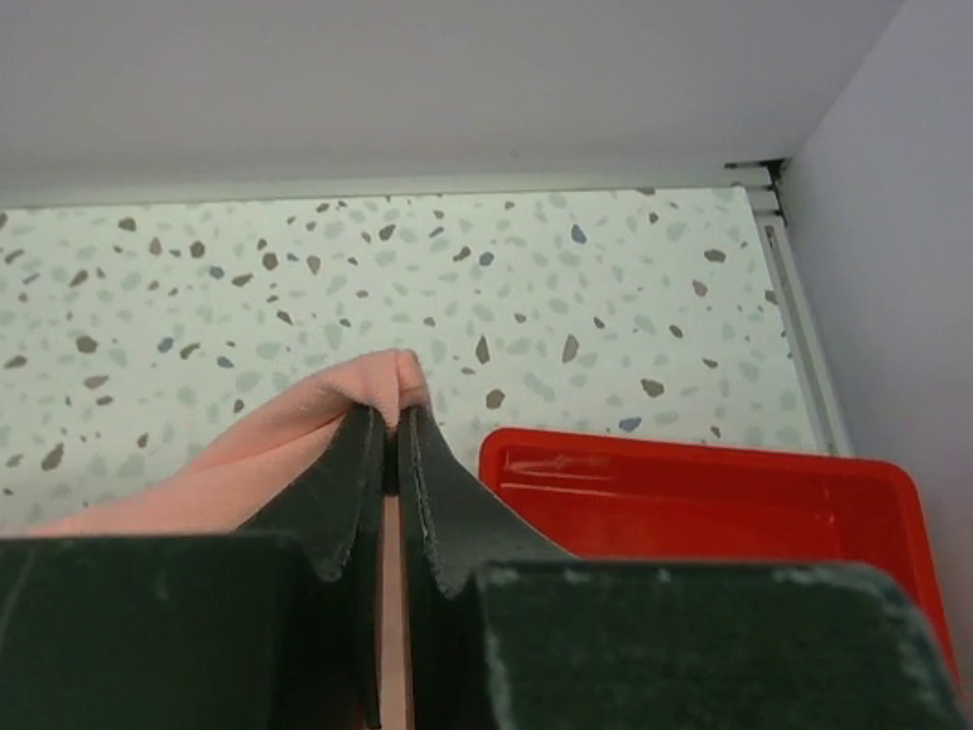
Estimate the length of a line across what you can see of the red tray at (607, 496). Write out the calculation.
Actual span ~ 29.5 cm
Edges: (494, 433), (933, 572)
Span in pixels = sqrt((933 - 494)**2 + (572 - 433)**2) = 460 px
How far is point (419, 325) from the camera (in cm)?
63.2
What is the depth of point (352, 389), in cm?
14.1
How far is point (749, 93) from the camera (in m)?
0.626
